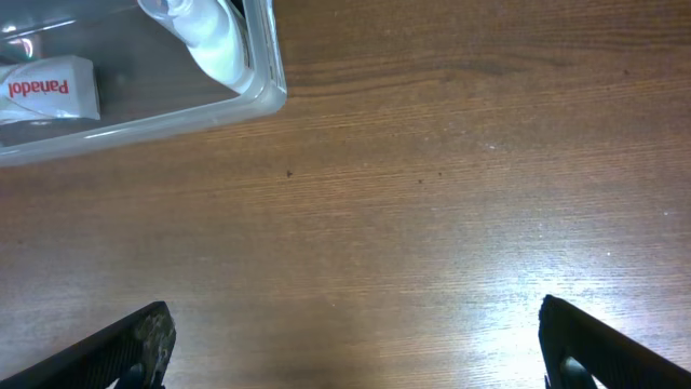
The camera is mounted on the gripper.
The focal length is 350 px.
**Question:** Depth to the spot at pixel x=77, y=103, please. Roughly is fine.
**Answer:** Approximately 29 cm

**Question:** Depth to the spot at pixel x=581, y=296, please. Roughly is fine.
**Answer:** Approximately 30 cm

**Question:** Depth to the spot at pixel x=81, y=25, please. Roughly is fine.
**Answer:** Approximately 32 cm

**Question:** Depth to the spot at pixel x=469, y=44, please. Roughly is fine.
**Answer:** Approximately 29 cm

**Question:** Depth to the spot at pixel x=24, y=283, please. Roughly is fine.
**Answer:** Approximately 35 cm

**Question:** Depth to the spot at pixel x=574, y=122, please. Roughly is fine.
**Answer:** Approximately 29 cm

